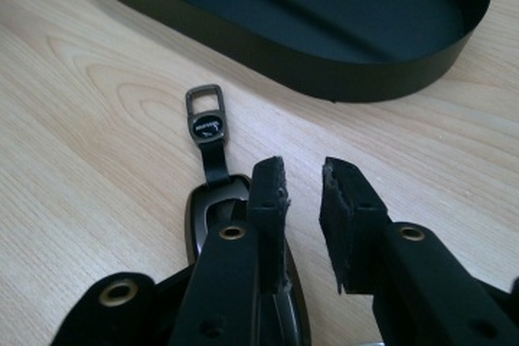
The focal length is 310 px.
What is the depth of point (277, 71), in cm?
18.0
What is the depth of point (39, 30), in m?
0.218
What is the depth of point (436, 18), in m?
0.209
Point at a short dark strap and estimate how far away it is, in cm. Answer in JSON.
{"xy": [212, 149], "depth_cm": 15.6}
